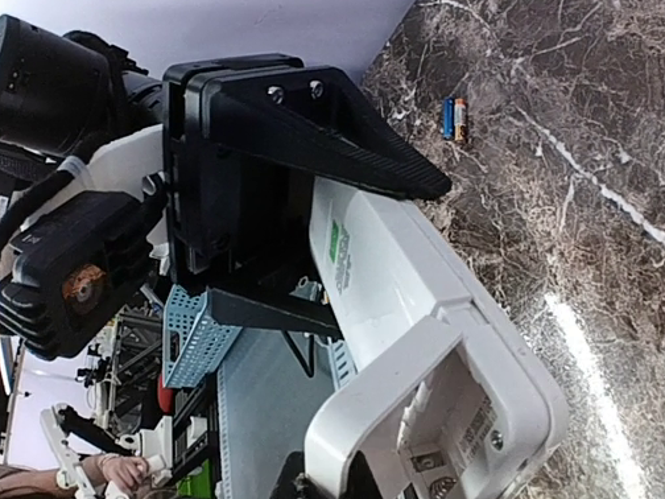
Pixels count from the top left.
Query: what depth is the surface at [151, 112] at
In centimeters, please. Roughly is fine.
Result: 19 cm.
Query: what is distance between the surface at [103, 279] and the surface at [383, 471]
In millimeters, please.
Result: roughly 97 mm
